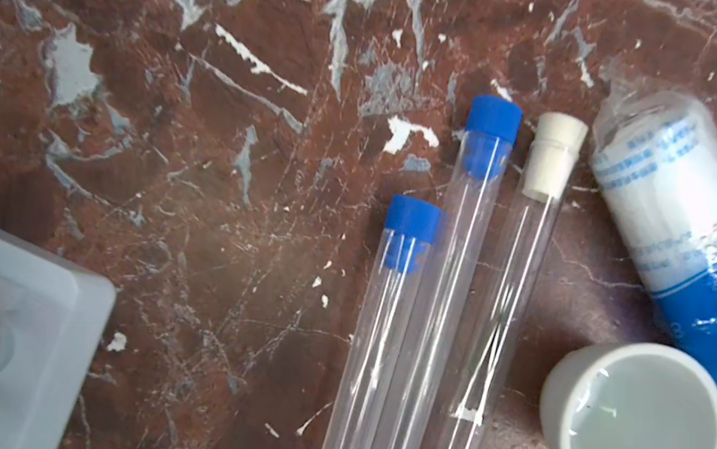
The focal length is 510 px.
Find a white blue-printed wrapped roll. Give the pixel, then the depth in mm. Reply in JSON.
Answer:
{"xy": [697, 261], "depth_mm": 134}

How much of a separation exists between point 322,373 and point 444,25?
0.360ft

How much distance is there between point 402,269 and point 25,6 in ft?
0.437

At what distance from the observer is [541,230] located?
158 mm

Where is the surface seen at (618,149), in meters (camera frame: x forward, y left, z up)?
(0.140, -0.072, 0.019)

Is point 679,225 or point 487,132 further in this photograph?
point 487,132

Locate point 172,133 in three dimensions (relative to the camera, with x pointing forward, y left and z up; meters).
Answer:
(0.165, 0.056, 0.025)

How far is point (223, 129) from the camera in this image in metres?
0.165

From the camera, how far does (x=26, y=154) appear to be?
16.5 cm

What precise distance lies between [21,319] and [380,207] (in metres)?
0.109

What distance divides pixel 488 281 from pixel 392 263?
34mm

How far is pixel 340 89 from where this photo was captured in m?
0.166

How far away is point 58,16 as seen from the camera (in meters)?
0.168

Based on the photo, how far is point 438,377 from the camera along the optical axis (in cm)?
16.0

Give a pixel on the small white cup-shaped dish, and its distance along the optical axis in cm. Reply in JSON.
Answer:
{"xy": [633, 432], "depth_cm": 13.8}

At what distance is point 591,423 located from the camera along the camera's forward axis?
0.145 meters

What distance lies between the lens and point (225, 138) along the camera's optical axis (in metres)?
0.165
